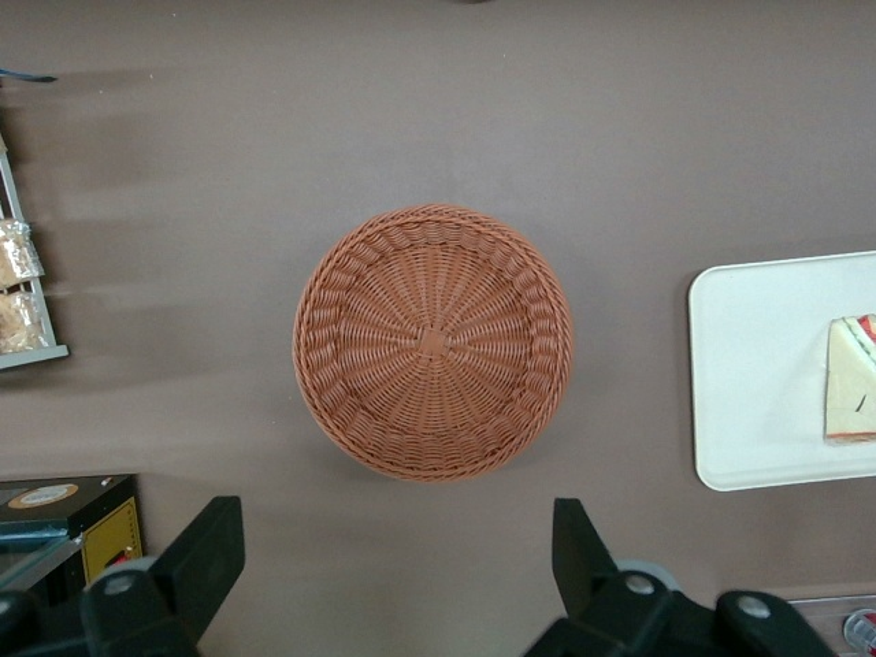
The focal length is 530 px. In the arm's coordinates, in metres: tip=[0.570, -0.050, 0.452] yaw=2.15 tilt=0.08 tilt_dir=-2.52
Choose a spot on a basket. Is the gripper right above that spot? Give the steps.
Basket: at (433, 338)
Where the gripper would land: (430, 349)
Gap right in the picture ≈ 0.003 m
Gap up in the picture ≈ 0.012 m
Picture right, in the arm's axes = (cos(yaw), sin(yaw)) = (cos(2.15), sin(2.15)) = (-0.547, 0.837)
Picture up, in the arm's axes = (-sin(yaw), cos(yaw)) = (-0.837, -0.547)
Move = gap right × picture right + gap up × picture up = 0.003 × (-0.547, 0.837) + 0.012 × (-0.837, -0.547) = (-0.012, -0.004) m
New position = tip + move = (0.570, -0.050) + (-0.012, -0.004) = (0.558, -0.054) m
Length of the move = √((-0.012)² + (-0.004)²) = 0.013 m
Lined up (within 0.02 m)? 0.013 < 0.02, so yes
